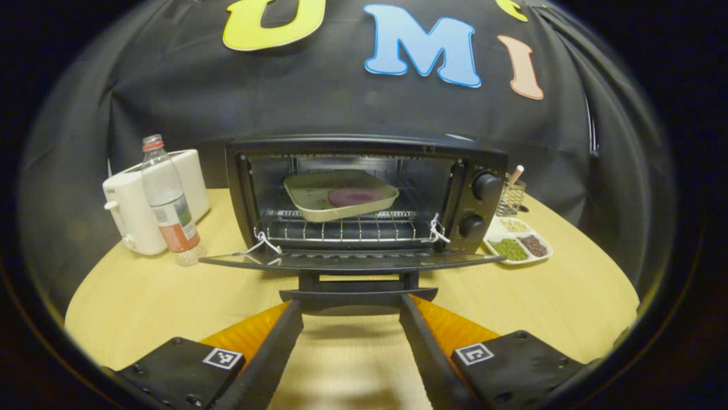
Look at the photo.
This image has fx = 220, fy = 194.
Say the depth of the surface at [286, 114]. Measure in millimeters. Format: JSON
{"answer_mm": 502}

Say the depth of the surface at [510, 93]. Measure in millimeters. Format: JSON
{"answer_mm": 532}

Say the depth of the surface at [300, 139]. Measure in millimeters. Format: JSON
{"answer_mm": 214}

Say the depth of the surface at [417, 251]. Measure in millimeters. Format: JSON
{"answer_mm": 306}

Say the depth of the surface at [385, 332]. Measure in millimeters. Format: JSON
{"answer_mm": 211}

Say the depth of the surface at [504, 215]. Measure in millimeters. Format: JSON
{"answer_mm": 459}

